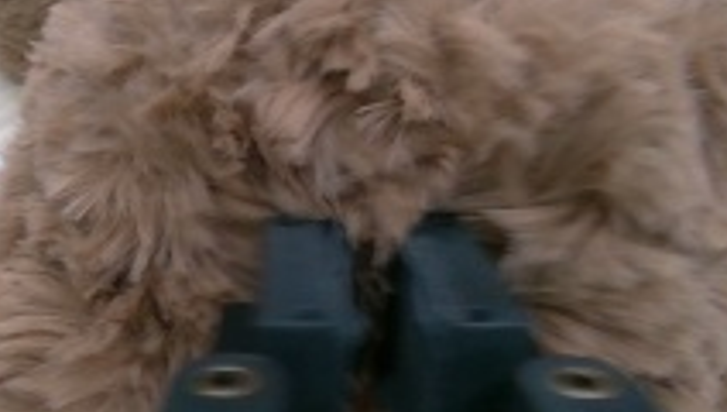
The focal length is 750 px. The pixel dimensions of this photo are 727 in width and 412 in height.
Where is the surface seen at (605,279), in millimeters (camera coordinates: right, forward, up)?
(32, 102, -10)

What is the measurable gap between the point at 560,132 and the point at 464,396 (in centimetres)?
4.3

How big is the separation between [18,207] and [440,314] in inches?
3.04

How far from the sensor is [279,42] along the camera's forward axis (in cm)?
10.3

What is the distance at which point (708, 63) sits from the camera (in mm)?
126

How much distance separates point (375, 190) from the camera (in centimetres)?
10.2

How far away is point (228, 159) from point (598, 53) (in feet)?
0.173

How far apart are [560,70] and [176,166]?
55 millimetres

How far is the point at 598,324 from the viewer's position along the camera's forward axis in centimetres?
10.4

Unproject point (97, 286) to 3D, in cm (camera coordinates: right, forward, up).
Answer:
(-4.0, 10.7, -1.2)

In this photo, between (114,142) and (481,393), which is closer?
(481,393)

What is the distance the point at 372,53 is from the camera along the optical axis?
0.333ft

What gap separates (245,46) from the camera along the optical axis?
10.4cm

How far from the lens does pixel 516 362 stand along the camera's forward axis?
0.079 m

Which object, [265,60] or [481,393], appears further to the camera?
[265,60]

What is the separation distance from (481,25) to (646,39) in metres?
0.024

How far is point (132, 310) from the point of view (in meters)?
0.106

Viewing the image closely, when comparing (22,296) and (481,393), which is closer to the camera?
(481,393)

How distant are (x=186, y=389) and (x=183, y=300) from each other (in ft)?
0.119

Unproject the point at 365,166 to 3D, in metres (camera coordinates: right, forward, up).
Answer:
(0.000, 0.102, 0.005)

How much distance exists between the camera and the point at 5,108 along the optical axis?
225 mm
